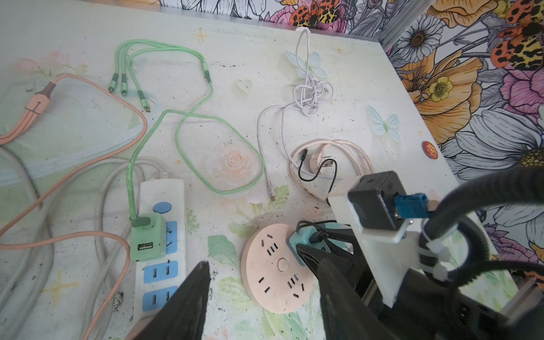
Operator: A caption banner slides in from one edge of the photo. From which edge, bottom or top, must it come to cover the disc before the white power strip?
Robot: bottom
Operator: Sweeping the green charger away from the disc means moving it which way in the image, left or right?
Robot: left
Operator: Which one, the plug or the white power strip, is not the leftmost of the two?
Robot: the plug
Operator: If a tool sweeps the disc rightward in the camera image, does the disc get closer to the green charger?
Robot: no
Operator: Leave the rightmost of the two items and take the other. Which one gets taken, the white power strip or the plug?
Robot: the white power strip
